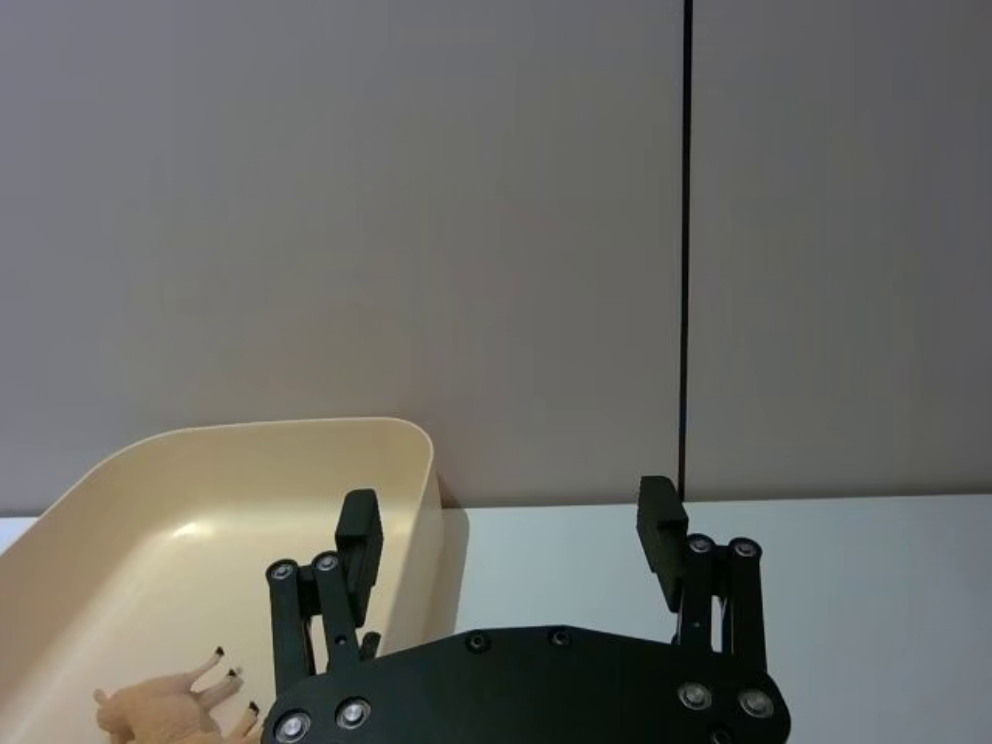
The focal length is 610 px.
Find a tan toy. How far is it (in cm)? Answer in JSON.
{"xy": [152, 712], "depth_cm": 31.3}
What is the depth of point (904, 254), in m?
0.335
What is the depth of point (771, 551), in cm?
38.7
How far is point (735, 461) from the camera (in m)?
0.423
